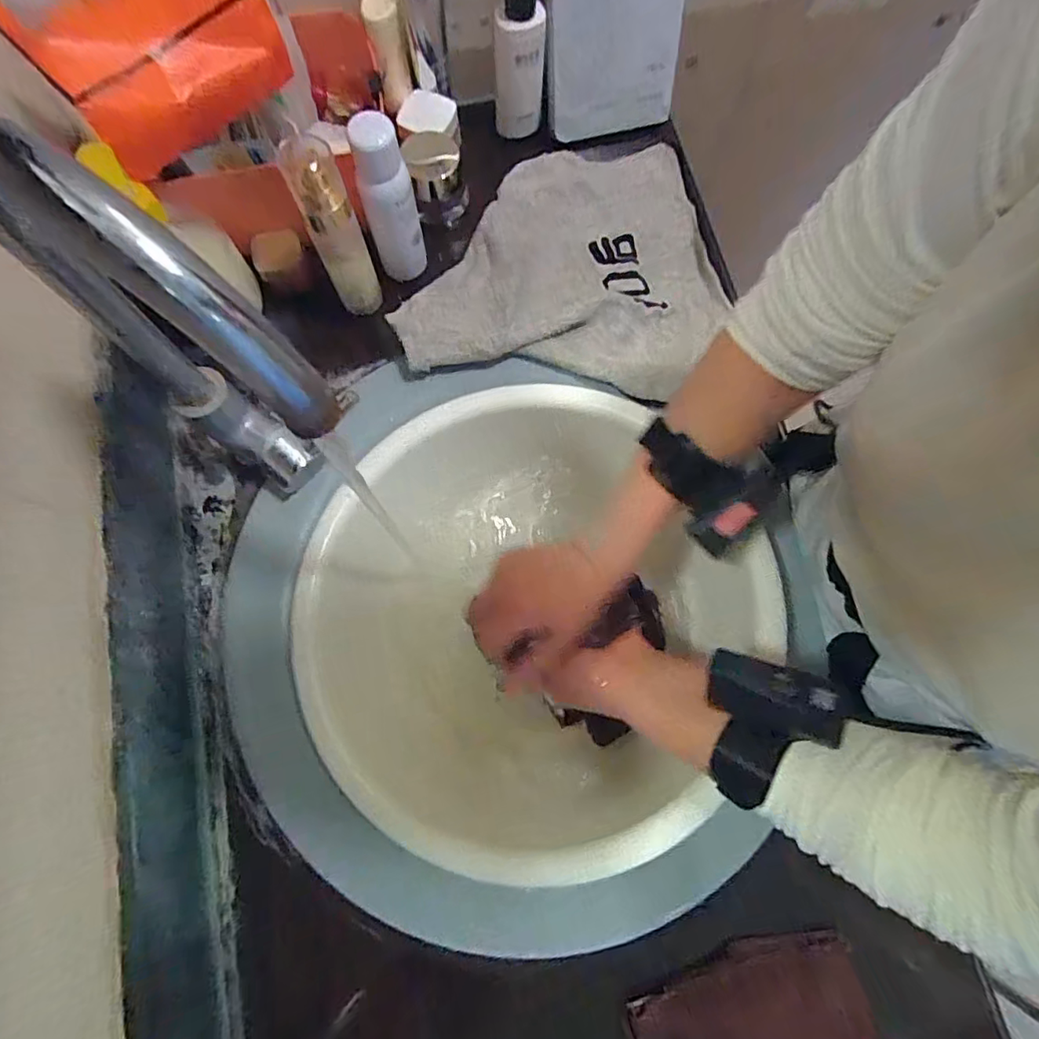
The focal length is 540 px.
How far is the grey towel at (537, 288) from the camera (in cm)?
50.2
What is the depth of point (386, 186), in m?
0.45
